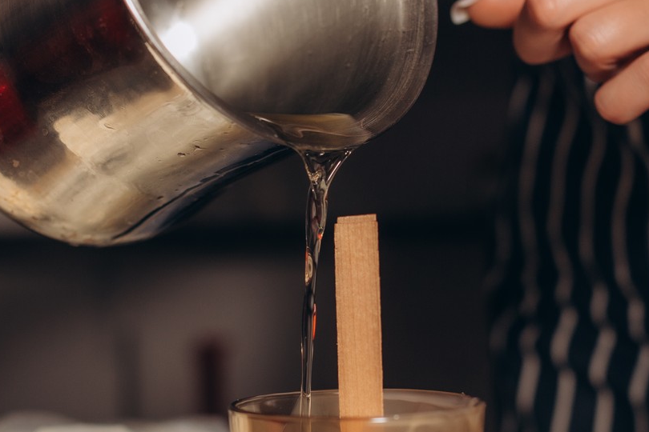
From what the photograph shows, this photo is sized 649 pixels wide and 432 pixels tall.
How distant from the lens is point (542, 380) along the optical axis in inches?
48.0

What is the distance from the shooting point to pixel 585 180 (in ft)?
3.93

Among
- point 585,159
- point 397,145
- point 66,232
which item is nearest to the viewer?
point 66,232

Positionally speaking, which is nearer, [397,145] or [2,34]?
[2,34]

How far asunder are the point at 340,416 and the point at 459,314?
1.48m

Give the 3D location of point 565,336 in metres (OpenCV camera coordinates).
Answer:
(0.24, 0.12, 1.21)

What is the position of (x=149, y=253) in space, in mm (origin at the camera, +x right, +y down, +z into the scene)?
(-288, 61, 2001)

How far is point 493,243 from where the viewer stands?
53.4 inches

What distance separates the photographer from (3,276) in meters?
2.02

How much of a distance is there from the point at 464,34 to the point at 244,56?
1.23 m

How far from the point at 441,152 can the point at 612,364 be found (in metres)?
0.82

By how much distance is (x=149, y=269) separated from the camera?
201cm

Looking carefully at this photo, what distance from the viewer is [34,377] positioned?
80.5 inches

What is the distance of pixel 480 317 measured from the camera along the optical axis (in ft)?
6.53

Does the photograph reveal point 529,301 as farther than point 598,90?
Yes

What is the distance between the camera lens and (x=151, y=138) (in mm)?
599

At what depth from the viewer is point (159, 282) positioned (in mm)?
2019

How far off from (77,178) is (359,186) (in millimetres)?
1335

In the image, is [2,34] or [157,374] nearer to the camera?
[2,34]

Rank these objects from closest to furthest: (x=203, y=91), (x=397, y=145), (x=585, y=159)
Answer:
1. (x=203, y=91)
2. (x=585, y=159)
3. (x=397, y=145)

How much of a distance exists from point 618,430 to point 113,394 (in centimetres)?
107

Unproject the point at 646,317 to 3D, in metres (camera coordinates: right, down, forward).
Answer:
(0.31, 0.10, 1.18)

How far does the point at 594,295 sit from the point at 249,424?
0.73m
